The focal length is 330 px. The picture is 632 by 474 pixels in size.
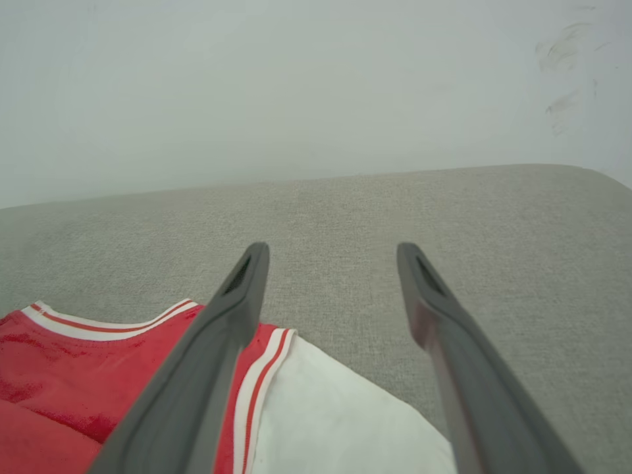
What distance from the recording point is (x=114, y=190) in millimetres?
702

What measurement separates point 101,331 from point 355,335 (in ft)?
0.673

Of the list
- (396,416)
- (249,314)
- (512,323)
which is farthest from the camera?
(512,323)

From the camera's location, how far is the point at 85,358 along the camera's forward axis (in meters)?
0.243

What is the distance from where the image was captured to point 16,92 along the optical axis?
0.590m

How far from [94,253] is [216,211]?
0.139m

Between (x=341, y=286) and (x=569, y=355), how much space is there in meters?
0.165

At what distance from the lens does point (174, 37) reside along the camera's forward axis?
1.688 ft

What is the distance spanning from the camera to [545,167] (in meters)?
0.419

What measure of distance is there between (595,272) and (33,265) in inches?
21.95

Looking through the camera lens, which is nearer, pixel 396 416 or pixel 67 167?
pixel 396 416

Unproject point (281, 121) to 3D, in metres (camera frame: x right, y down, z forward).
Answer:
(-0.062, -0.210, 0.582)

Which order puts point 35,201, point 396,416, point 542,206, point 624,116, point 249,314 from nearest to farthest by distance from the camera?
point 249,314, point 396,416, point 542,206, point 624,116, point 35,201

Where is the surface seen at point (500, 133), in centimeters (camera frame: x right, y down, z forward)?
(33.2, -18.7, 55.8)

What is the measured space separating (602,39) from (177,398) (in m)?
0.698

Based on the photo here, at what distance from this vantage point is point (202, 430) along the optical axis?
6.1cm

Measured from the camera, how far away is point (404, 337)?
0.227 m

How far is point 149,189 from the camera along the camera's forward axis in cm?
69.3

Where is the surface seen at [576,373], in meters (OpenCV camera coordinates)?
(0.166, 0.087, 0.193)

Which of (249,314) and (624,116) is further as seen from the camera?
(624,116)

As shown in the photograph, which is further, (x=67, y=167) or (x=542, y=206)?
(x=67, y=167)

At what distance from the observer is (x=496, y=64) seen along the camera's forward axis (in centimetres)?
49.4

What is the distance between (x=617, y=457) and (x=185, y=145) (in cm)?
69.0
